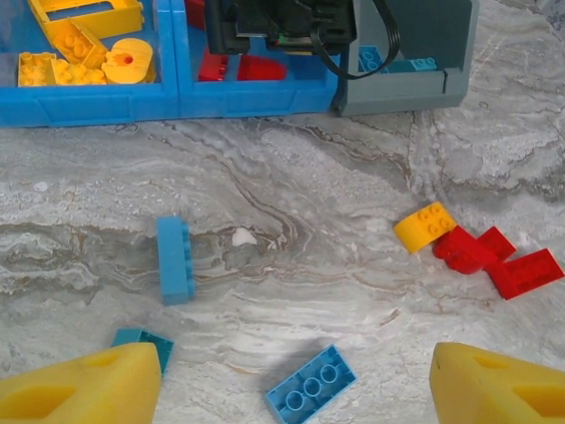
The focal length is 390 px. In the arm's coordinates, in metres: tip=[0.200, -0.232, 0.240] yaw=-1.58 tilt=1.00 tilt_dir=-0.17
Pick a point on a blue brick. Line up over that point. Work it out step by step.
Blue brick: pixel (326, 377)
Going straight down, the gripper lands at: (221, 420)
Offset right in the image ≈ 0.074 m
Offset up in the image ≈ 0.030 m
Image right, in the arm's axes = (cos(yaw), sin(yaw)) = (cos(-1.58), sin(-1.58)) = (-0.009, -1.000)
Image up, in the arm's axes = (-sin(yaw), cos(yaw)) = (1.000, -0.009)
Move = offset right × image right + offset up × image up = 0.074 × (-0.009, -1.000) + 0.030 × (1.000, -0.009) = (0.029, -0.074) m
Target = tip + move = (0.200, -0.232) + (0.029, -0.074) = (0.229, -0.306) m
Length of the move = √(0.029² + (-0.074)²) = 0.079 m
Already lined up (within 0.02 m)? 0.079 ≥ 0.02, so no
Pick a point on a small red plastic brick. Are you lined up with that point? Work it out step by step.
Small red plastic brick: pixel (515, 277)
Going straight down, the gripper lands at: (221, 420)
Offset right in the image ≈ 0.261 m
Offset up in the image ≈ 0.122 m
Image right, in the arm's axes = (cos(yaw), sin(yaw)) = (cos(-1.58), sin(-1.58)) = (-0.009, -1.000)
Image up, in the arm's axes = (-sin(yaw), cos(yaw)) = (1.000, -0.009)
Move = offset right × image right + offset up × image up = 0.261 × (-0.009, -1.000) + 0.122 × (1.000, -0.009) = (0.120, -0.262) m
Target = tip + move = (0.200, -0.232) + (0.120, -0.262) = (0.320, -0.494) m
Length of the move = √(0.120² + (-0.262)²) = 0.288 m
Lined up (within 0.02 m)? 0.288 ≥ 0.02, so no
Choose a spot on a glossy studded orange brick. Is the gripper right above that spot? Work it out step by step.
Glossy studded orange brick: pixel (426, 226)
Going straight down, the gripper lands at: (221, 420)
Offset right in the image ≈ 0.176 m
Offset up in the image ≈ 0.168 m
Image right, in the arm's axes = (cos(yaw), sin(yaw)) = (cos(-1.58), sin(-1.58)) = (-0.009, -1.000)
Image up, in the arm's axes = (-sin(yaw), cos(yaw)) = (1.000, -0.009)
Move = offset right × image right + offset up × image up = 0.176 × (-0.009, -1.000) + 0.168 × (1.000, -0.009) = (0.166, -0.178) m
Target = tip + move = (0.200, -0.232) + (0.166, -0.178) = (0.366, -0.410) m
Length of the move = √(0.166² + (-0.178)²) = 0.243 m
Lined up (within 0.02 m)? 0.243 ≥ 0.02, so no
